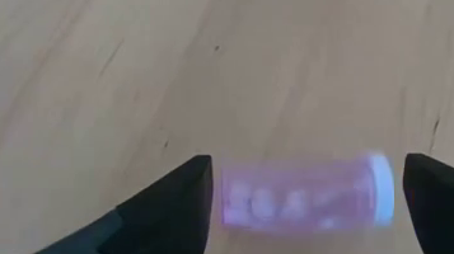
Q: Would the robot find the pink bottle too wide for its fingers, which open to 10 millimeters?
A) No B) Yes
A: B) Yes
Q: the move from the pink bottle located at <330, 196> to the white cap located at <378, 160> in camera left/right, up/down, forward/back?
A) left: 22 millimeters, up: 13 millimeters and forward: 9 millimeters B) right: 22 millimeters, up: 13 millimeters and forward: 9 millimeters
A: B) right: 22 millimeters, up: 13 millimeters and forward: 9 millimeters
